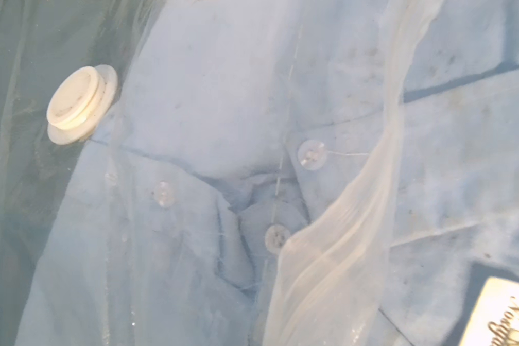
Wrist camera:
What is the real-world size of the round white valve at its longest?
6.0 centimeters.

Which lies at the greater depth: the round white valve or the small white label?
The round white valve.

